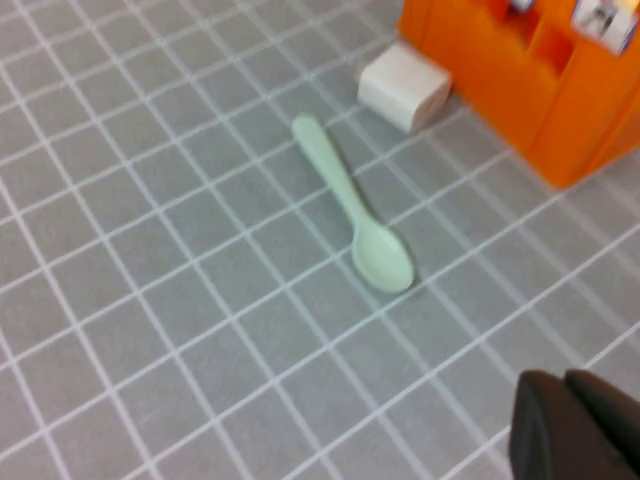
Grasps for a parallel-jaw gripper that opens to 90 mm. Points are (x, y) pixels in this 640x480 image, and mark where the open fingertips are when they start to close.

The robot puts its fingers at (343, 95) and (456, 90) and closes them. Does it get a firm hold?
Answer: No

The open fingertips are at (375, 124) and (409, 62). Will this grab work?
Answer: No

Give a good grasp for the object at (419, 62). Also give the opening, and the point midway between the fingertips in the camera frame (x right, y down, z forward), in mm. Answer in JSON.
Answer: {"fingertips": [[355, 81], [420, 134]], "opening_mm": 70, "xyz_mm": [52, -111, 456]}

